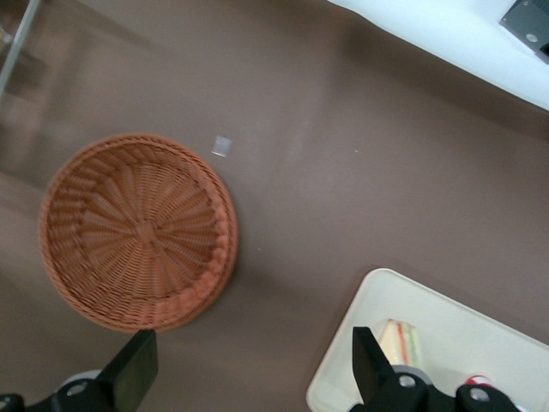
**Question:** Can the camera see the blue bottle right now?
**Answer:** No.

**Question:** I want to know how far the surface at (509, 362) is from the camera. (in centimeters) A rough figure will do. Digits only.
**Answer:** 54

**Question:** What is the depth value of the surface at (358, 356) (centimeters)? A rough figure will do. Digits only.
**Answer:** 13

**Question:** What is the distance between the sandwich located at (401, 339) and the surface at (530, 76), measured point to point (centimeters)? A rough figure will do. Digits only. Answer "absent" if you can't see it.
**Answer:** 46

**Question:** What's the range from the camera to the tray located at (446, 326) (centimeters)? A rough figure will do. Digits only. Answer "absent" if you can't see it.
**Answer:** 54

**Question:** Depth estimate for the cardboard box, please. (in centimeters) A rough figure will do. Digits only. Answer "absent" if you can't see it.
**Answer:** absent

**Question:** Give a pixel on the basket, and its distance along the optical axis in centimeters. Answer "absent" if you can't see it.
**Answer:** (137, 232), 53 cm

